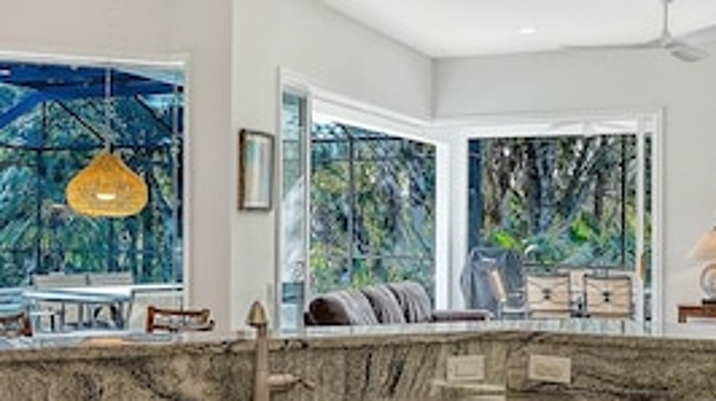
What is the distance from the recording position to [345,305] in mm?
6380

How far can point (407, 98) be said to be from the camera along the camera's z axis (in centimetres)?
851

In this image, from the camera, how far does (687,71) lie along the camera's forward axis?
27.1 feet

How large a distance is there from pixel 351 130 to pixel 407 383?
5.68 metres

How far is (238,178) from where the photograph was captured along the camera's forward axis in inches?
227

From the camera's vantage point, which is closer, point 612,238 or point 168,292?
point 168,292

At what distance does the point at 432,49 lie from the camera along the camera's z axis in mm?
8638

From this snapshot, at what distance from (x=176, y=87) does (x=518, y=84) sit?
3.83 metres

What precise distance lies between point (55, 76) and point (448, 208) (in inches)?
173

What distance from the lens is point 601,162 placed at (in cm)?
879

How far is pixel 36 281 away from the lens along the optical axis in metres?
6.41

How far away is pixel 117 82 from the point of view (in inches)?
248

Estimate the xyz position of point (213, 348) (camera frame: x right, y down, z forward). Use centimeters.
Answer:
(-37, 38, 238)

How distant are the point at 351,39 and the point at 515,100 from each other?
2082 millimetres

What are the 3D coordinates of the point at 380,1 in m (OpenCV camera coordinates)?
(0.16, -1.44, 6.87)

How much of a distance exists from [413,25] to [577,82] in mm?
1847

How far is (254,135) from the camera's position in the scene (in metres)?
5.94

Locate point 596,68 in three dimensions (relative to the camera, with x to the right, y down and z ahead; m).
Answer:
(2.12, -1.17, 8.56)

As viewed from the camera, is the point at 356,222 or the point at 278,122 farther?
the point at 356,222

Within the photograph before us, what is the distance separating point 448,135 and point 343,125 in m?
1.71

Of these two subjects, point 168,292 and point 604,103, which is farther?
point 604,103
